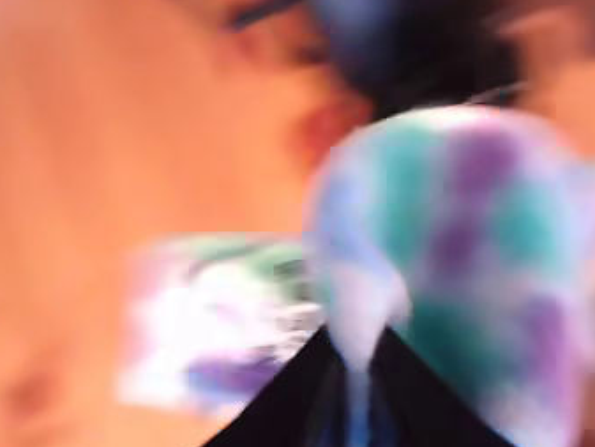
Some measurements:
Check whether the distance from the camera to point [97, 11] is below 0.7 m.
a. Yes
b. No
a

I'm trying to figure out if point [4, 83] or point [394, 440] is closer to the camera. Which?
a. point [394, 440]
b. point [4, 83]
a

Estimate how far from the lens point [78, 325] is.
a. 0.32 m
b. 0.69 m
a

